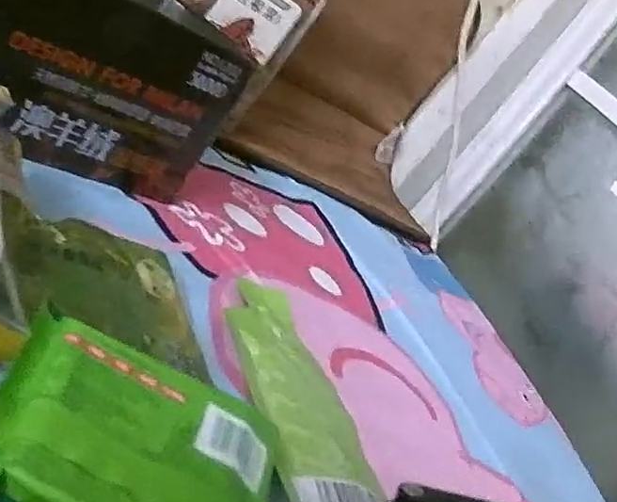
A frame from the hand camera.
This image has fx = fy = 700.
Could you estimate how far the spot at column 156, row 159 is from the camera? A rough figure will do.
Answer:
Roughly 33 centimeters.
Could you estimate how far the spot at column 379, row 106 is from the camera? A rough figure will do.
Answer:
Roughly 75 centimeters.
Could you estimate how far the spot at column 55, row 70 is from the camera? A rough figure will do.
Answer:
Roughly 27 centimeters.
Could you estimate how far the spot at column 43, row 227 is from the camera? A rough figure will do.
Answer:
Roughly 21 centimeters.
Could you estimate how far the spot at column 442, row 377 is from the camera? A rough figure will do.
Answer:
Roughly 42 centimeters.
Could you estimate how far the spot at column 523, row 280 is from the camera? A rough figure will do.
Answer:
Roughly 72 centimeters.
